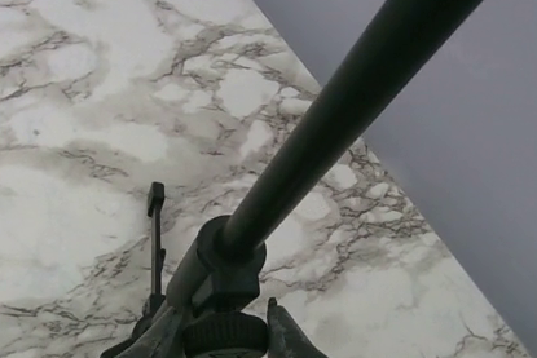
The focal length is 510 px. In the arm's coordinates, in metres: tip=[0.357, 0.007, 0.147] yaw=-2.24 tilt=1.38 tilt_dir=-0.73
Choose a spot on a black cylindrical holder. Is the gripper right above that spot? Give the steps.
Black cylindrical holder: at (211, 282)
Spot straight below the gripper: (227, 319)
Gap right in the picture ≈ -0.009 m
Gap up in the picture ≈ 0.006 m
Picture right, in the arm's axes = (cos(yaw), sin(yaw)) = (cos(-2.24), sin(-2.24)) = (-0.620, -0.784)
Picture up, in the arm's axes = (-sin(yaw), cos(yaw)) = (0.784, -0.620)
Move = gap right · picture right + gap up · picture up = -0.009 · (-0.620, -0.784) + 0.006 · (0.784, -0.620) = (0.010, 0.003) m
Goal = tip + move = (0.357, 0.007) + (0.010, 0.003) = (0.367, 0.010) m
Distance to move = √(0.010² + 0.003²) = 0.010 m
Lined up (within 0.02 m)? 0.010 < 0.02, so yes
